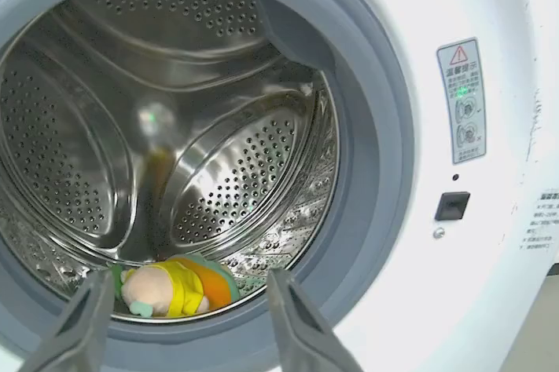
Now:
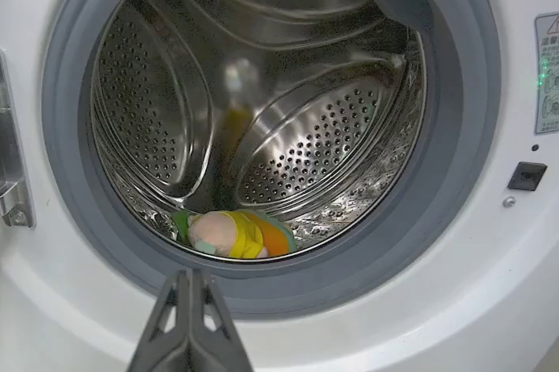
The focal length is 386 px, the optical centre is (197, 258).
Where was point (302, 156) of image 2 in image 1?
[231, 191]
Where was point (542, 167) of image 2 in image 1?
[466, 195]
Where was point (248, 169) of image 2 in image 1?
[179, 210]
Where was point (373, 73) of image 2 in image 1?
[286, 103]
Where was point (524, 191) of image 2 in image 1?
[451, 220]
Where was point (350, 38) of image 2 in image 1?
[259, 72]
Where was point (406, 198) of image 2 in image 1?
[337, 238]
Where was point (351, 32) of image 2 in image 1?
[258, 66]
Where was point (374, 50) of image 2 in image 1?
[284, 81]
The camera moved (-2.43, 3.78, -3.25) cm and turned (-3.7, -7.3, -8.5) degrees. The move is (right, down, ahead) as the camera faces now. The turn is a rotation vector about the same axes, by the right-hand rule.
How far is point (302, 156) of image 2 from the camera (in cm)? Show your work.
In image 1: (231, 191)
Lens distortion: small
Without the rotation = (231, 191) rotated by (3.7, 7.3, 8.5) degrees = (294, 173)
Shift in y = 173 − 156 = 17 px
Pixels from centre = 173 − 258 = -85 px
Depth = (focal length × move down − pixels from centre × move ahead) ÷ shift = (386 × 3.78 − (-85) × (-3.25)) ÷ 17 = (1459.08 − 276.25) ÷ 17 = 1182.83 ÷ 17 = 69.6 cm
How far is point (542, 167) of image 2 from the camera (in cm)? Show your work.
In image 1: (466, 195)
Lens distortion: too large to triangulate
Depth ≈ 28.2 cm
